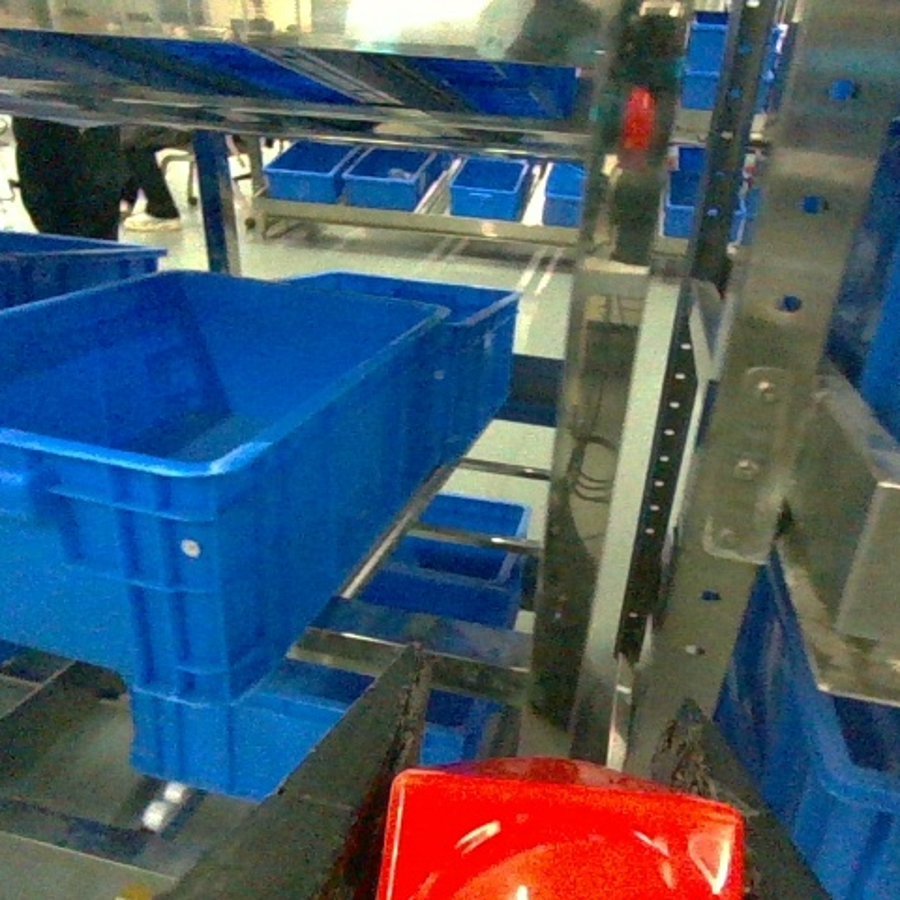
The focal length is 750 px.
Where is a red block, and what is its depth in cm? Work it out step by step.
Location: (565, 833)
Opposite edges: (383, 828), (745, 828)
Span in pixels = 745 − 383 = 362 px
Actual span ≈ 3.2 cm
Depth = focal length × actual span / span in pixels = 750 × 3.2 / 362 = 6.6 cm
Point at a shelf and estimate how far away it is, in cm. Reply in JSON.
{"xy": [771, 375], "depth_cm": 41.6}
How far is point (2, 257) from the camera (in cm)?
95.1
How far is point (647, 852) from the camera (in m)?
0.063
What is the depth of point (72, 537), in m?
0.421
